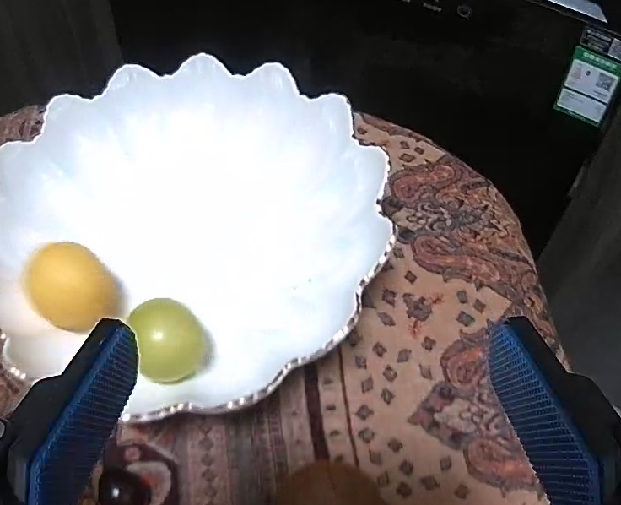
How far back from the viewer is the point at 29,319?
29.7 centimetres

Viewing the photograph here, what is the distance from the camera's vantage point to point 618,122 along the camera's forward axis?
0.381 meters

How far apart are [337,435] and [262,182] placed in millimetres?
191

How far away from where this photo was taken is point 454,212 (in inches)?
15.51

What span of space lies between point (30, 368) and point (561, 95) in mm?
438

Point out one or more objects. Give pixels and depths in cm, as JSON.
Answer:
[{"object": "green fruit", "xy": [167, 340], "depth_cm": 28.6}, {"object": "white scalloped bowl", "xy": [219, 139], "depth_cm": 39.8}, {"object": "yellow fruit", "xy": [69, 285], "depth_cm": 27.2}]

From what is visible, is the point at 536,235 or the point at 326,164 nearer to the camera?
the point at 326,164

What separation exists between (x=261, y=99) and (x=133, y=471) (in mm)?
282

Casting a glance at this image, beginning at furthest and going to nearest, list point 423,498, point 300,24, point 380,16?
point 300,24
point 380,16
point 423,498

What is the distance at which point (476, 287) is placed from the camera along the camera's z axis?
13.98 inches

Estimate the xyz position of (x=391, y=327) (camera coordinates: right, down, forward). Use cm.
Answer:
(5.4, 5.0, 34.0)

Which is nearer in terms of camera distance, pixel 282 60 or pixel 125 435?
pixel 125 435

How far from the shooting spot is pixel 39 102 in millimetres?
617

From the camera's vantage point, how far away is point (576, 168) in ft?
1.435

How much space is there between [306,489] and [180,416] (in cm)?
10.1

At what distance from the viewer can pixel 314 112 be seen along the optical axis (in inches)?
14.68

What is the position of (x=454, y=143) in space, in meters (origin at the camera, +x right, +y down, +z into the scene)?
(0.143, -0.106, 0.494)

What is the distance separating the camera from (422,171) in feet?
1.369
